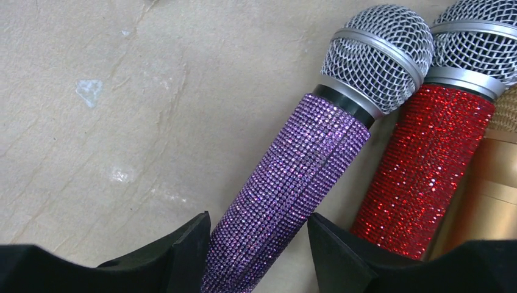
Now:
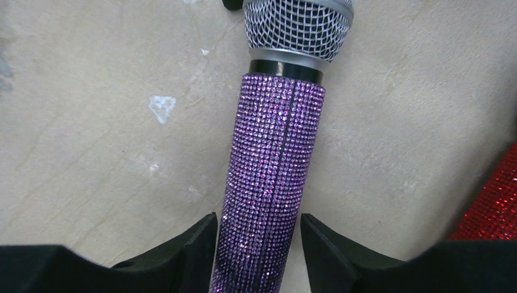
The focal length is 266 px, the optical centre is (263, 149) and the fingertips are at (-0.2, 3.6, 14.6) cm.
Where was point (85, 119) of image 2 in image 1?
[10, 110]
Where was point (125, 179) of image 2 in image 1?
[59, 167]
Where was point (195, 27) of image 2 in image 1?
[113, 9]
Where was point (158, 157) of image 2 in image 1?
[91, 141]
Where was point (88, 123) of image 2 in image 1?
[14, 114]
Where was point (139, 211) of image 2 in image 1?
[77, 197]
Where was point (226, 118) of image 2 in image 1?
[154, 95]
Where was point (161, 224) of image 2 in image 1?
[100, 208]
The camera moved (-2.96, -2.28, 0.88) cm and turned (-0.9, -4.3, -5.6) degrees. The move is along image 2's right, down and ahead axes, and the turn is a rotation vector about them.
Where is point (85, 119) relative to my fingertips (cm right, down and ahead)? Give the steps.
In image 1: (10, 110)
Lens distortion: small
With the camera's turn undone = (10, 110) rotated by (0.9, 4.3, 5.6) degrees = (50, 86)
Shift in x = 50 − 85 = -35 px
Pixels from centre = 50 − 263 = -213 px
Depth = (focal length × move right − pixels from centre × move ahead) ÷ shift = (266 × (-2.96) − (-213) × 0.88) ÷ (-35) = (-787.36 − (-187.44)) ÷ (-35) = -599.92 ÷ (-35) = 17.1 cm
Right of the camera ≈ -11.6 cm
Down from the camera ≈ -1.9 cm
From the fingertips = (right, down, depth) − fingertips = (-11.6, -1.9, 17.1) − (-0.2, 3.6, 14.6) = (-11.4, -5.5, 2.5) cm
Would the fingertips close on that exact spot? no
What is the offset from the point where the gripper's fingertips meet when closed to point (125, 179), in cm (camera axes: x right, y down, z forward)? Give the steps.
In image 1: (59, 167)
Lens distortion: small
With the camera's turn undone = (59, 167) rotated by (0.9, 4.3, 5.6) degrees = (89, 144)
Shift in x = 89 − 125 = -36 px
Pixels from centre = 89 − 263 = -174 px
Depth = (focal length × move right − pixels from centre × move ahead) ÷ shift = (266 × (-2.96) − (-174) × 0.88) ÷ (-36) = (-787.36 − (-153.12)) ÷ (-36) = -634.24 ÷ (-36) = 17.6 cm
Right of the camera = (x − centre x) × depth ÷ focal length = (125 − 263) × 17.6 ÷ 266 = -9.1 cm
Down from the camera = (y − centre y) × depth ÷ focal length = (179 − 149) × 17.6 ÷ 266 = 2.0 cm
From the fingertips = (right, down, depth) − fingertips = (-9.1, 2.0, 17.6) − (-0.2, 3.6, 14.6) = (-8.9, -1.6, 3.0) cm
Would the fingertips close on that exact spot? no
